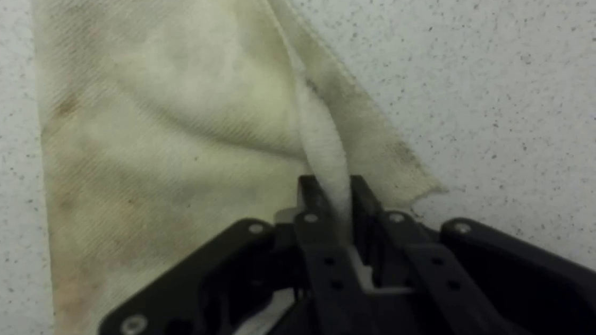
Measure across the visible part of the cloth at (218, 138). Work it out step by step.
Physical span ≈ 17.4 cm
Endpoints: (43, 151), (390, 126)
Apparent span = √((390 − 43)² + (151 − 126)²) = 348 px
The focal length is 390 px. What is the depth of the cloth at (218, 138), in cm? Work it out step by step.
Depth = focal length × physical span / apparent span = 390 × 17.4 / 348 = 19.5 cm
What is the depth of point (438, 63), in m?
0.195
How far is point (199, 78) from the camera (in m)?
0.186
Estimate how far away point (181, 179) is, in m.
0.196
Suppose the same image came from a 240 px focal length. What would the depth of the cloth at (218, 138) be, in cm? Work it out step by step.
Depth = focal length × physical span / apparent span = 240 × 17.4 / 348 = 12.0 cm
